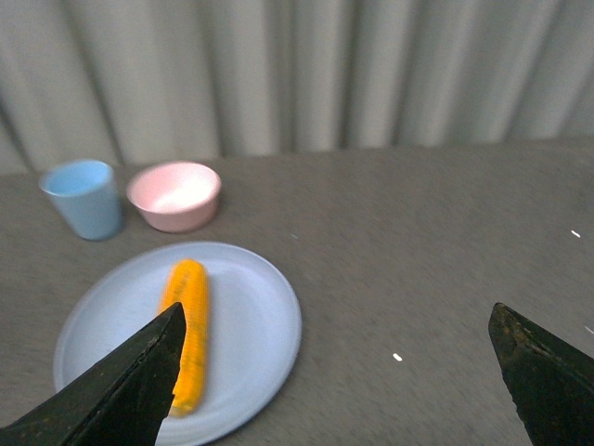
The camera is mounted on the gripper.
**Question:** Does reaching the corn mean moving the hand left or right?
**Answer:** left

**Question:** Given the gripper's current pointing direction, how far ahead of the fingertips is the corn in centimetres?
**Answer:** 21.3 cm

